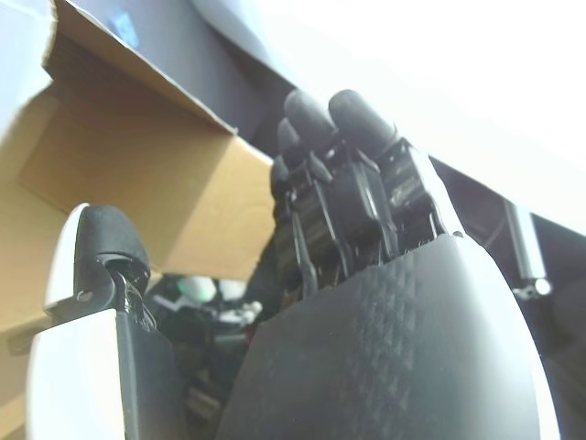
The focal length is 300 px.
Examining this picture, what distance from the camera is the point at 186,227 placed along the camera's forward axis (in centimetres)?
26.4

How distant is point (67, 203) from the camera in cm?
27.0

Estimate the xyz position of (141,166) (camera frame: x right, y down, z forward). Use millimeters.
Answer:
(-150, -59, 263)

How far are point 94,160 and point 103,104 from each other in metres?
0.051

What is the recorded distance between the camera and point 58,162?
10.63 inches

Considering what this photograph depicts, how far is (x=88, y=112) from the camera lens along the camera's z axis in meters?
0.267

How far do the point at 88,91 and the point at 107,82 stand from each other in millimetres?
20

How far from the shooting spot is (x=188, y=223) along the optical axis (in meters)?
0.263

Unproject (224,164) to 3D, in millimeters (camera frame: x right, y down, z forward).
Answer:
(-77, -60, 260)

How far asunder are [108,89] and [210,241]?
16.1 cm

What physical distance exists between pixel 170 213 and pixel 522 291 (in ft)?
1.318

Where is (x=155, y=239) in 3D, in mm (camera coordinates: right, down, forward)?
(-139, 5, 264)

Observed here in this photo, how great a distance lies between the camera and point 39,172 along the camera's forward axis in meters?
0.271

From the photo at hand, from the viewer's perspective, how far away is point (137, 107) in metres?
0.262

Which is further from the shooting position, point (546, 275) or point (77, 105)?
point (546, 275)

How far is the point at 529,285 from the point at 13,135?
0.553 metres

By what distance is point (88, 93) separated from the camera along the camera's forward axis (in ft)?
0.875

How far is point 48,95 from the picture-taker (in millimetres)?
259

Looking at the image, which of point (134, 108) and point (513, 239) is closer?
point (134, 108)

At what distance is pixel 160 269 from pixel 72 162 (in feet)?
0.416
